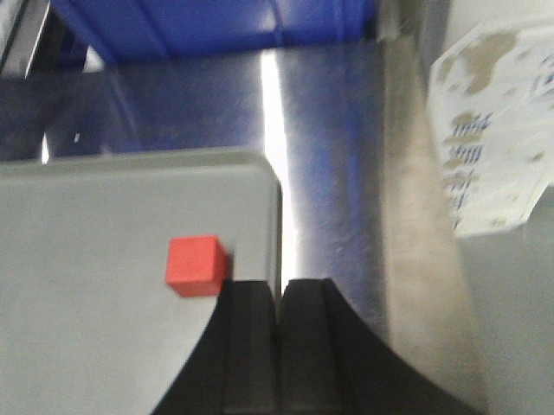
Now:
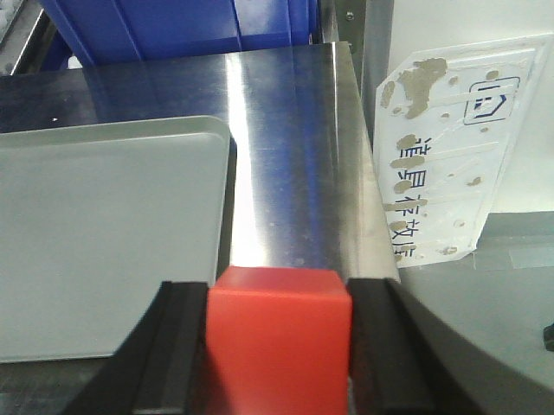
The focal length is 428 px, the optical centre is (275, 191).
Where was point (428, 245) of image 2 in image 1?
[475, 219]
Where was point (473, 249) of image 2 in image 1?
[525, 222]
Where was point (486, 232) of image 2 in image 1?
[542, 205]
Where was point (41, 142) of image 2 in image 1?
[65, 175]
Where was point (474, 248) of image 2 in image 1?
[526, 221]
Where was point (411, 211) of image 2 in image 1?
[461, 185]
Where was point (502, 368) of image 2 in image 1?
on the gripper
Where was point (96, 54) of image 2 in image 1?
[115, 49]
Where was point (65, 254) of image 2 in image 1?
[98, 329]
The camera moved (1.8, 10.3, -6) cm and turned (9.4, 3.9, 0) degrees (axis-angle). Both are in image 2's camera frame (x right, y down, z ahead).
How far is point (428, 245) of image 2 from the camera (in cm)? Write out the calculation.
In image 1: (475, 219)
Lens distortion: small
Without the rotation = (475, 219) rotated by (-9.4, -3.9, 0) degrees = (445, 289)
Disparity in y = 289 - 245 = 44 px
Pixels from centre = 289 - 191 = 98 px
Depth = (focal length * move down - pixels from centre * move ahead) / disparity = (428 * 10.3 - 98 * (-6)) / 44 = (4408.4 - (-588)) / 44 = 4996.4 / 44 = 113.6 cm
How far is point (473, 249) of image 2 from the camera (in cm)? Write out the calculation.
In image 1: (525, 222)
Lens distortion: small
Without the rotation = (525, 222) rotated by (-9.4, -3.9, 0) degrees = (493, 292)
Disparity in y = 292 - 249 = 43 px
Pixels from centre = 292 - 191 = 101 px
Depth = (focal length * move down - pixels from centre * move ahead) / disparity = (428 * 10.3 - 101 * (-6)) / 43 = (4408.4 - (-606)) / 43 = 5014.4 / 43 = 116.6 cm
